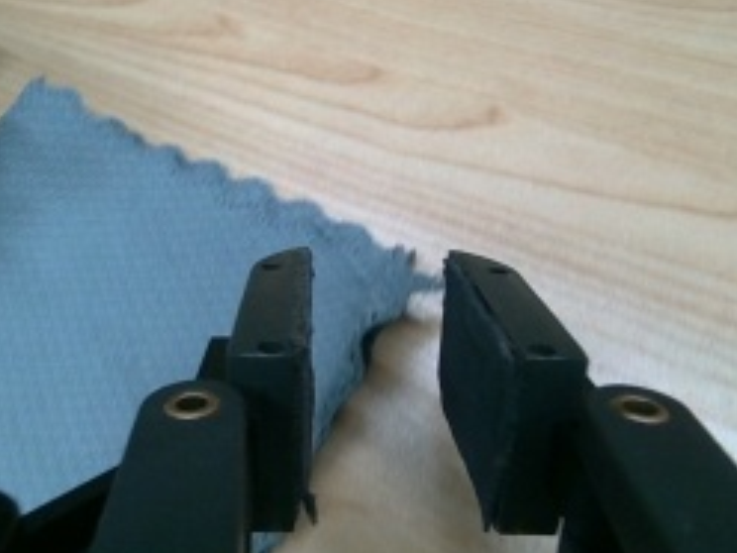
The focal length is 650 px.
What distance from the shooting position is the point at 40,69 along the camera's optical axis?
183 mm

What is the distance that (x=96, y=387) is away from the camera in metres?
0.131

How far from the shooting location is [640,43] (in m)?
0.166

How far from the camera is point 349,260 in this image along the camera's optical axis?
0.425ft

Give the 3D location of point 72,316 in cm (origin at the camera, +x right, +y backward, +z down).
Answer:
(-6.6, -13.9, 0.9)

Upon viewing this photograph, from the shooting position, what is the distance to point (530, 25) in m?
0.173

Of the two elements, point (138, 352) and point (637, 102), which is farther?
point (637, 102)

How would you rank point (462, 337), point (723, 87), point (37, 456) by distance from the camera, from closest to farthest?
point (462, 337) → point (37, 456) → point (723, 87)

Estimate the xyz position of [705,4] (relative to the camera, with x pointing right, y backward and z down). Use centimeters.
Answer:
(8.6, -17.1, -7.0)

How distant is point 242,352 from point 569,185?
3.91 inches

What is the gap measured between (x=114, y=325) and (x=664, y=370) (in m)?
0.112

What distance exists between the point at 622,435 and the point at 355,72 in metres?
0.129

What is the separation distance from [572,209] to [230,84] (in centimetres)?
9.4

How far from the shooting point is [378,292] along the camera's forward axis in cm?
12.3

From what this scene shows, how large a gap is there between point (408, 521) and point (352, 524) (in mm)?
10

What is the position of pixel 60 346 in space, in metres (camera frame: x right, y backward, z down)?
(-0.067, -0.136, 0.015)

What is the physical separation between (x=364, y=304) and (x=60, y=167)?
0.089m

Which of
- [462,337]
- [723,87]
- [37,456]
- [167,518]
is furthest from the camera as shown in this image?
[723,87]

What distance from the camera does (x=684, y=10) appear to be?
0.170 metres

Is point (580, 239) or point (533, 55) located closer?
point (580, 239)

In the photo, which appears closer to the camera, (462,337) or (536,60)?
(462,337)

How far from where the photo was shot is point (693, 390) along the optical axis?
0.122 m

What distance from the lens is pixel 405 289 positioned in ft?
0.411
